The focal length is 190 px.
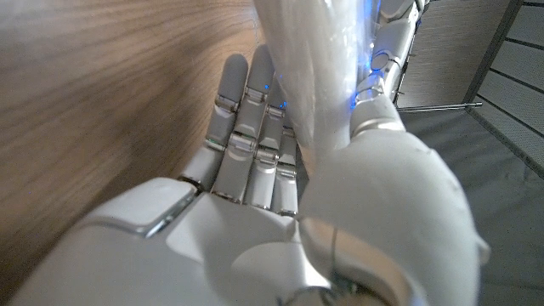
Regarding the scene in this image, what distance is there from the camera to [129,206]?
63 millimetres

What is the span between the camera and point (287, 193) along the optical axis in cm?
12.2

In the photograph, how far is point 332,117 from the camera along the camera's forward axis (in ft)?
0.36

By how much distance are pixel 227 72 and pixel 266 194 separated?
0.07 meters

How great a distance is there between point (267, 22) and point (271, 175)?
0.247ft

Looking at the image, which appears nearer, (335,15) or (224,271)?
(224,271)

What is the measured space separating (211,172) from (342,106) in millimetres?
81

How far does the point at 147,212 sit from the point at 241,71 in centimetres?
8.6

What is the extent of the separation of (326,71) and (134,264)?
0.10 metres

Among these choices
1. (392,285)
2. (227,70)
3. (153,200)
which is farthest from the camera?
(227,70)

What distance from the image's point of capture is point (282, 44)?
0.09 meters

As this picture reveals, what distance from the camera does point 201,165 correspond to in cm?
10.3

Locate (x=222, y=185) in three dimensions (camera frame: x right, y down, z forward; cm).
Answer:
(-2.9, 1.3, 10.4)

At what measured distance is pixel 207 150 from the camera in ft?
0.36

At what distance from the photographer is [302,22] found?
7.9 cm

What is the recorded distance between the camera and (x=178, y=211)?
0.227 feet

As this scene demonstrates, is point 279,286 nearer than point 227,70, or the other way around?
point 279,286

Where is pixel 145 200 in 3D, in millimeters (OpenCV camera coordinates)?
(-46, 13, 67)

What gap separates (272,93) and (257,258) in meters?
0.09

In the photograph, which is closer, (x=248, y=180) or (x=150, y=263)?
(x=150, y=263)

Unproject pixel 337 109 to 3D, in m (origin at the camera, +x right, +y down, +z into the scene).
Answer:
(0.035, -0.026, 0.107)

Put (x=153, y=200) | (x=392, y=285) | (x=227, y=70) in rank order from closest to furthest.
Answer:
(x=392, y=285), (x=153, y=200), (x=227, y=70)

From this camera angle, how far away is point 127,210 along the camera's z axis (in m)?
0.06
